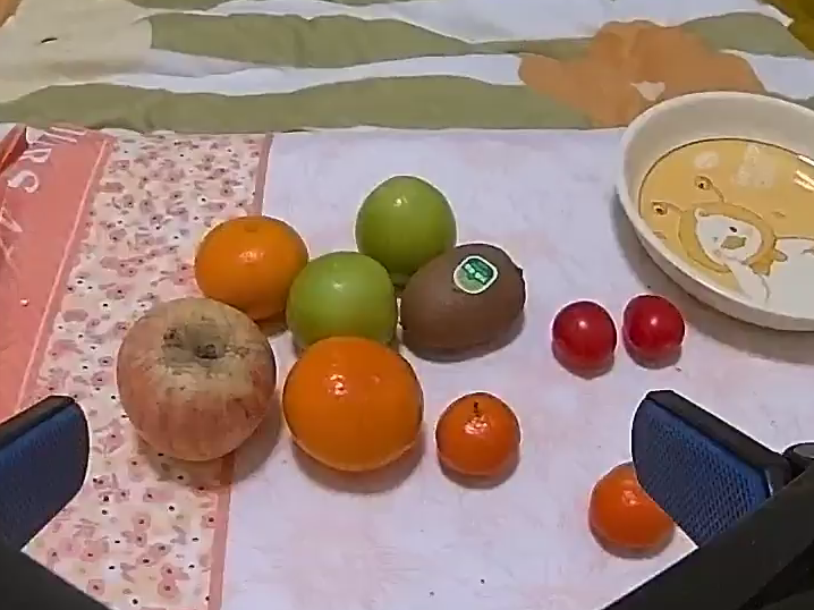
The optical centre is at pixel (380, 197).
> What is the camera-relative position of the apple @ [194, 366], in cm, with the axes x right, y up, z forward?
(-6.8, -6.3, 34.1)
